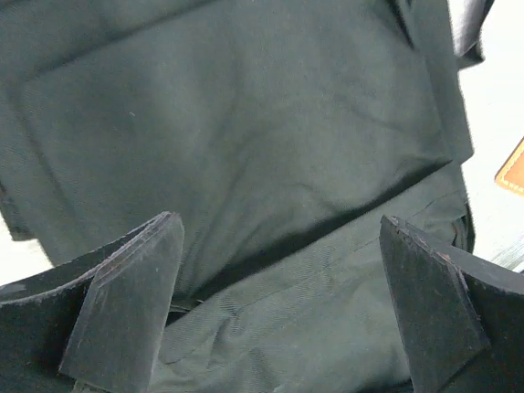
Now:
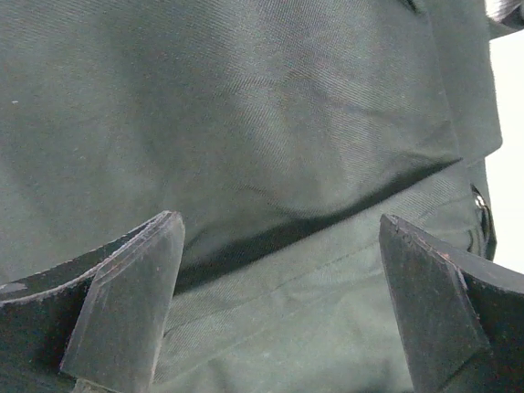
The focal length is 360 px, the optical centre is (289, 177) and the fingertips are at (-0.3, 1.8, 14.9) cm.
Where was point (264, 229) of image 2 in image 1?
[311, 220]
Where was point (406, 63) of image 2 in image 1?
[409, 85]
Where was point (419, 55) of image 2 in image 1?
[417, 79]
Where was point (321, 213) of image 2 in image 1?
[353, 206]
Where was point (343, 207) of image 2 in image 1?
[368, 200]
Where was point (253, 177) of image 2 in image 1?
[303, 176]
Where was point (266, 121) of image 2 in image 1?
[312, 129]
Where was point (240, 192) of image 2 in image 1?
[293, 189]
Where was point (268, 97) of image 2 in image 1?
[314, 110]
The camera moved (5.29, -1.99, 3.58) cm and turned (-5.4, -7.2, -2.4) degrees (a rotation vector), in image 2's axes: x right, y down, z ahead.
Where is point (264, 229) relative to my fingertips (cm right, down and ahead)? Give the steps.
Match in image 1: (311, 220)
Lens distortion: small
Corrected for the turn = (311, 220) rotated by (5.4, 7.2, 2.4) degrees = (356, 188)
Parallax in x = 356 - 264 = 92 px
Pixels from centre = 356 - 289 = 67 px
Depth = (focal length * move right - pixels from centre * move ahead) / parallax = (360 * 5.29 - 67 * 3.58) / 92 = (1904.4 - 239.86) / 92 = 1664.54 / 92 = 18.1 cm
Right of the camera = (x - centre x) * depth / focal length = (264 - 289) * 18.1 / 360 = -1.3 cm
Down from the camera = (y - centre y) * depth / focal length = (229 - 177) * 18.1 / 360 = 2.6 cm
Offset = (right, down, depth) - fingertips = (-1.3, 2.6, 18.1) - (-0.3, 1.8, 14.9) = (-1.0, 0.8, 3.2) cm
Would the fingertips close on that exact spot? no
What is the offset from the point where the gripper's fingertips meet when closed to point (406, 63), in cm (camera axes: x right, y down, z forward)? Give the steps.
Match in image 1: (409, 85)
Lens distortion: small
Corrected for the turn = (409, 85) rotated by (5.4, 7.2, 2.4) degrees = (471, 48)
Parallax in x = 471 - 406 = 65 px
Pixels from centre = 471 - 289 = 182 px
Depth = (focal length * move right - pixels from centre * move ahead) / parallax = (360 * 5.29 - 182 * 3.58) / 65 = (1904.4 - 651.56) / 65 = 1252.84 / 65 = 19.3 cm
Right of the camera = (x - centre x) * depth / focal length = (406 - 289) * 19.3 / 360 = 6.3 cm
Down from the camera = (y - centre y) * depth / focal length = (63 - 177) * 19.3 / 360 = -6.1 cm
Offset = (right, down, depth) - fingertips = (6.3, -6.1, 19.3) - (-0.3, 1.8, 14.9) = (6.6, -7.9, 4.4) cm
Would the fingertips close on that exact spot? no
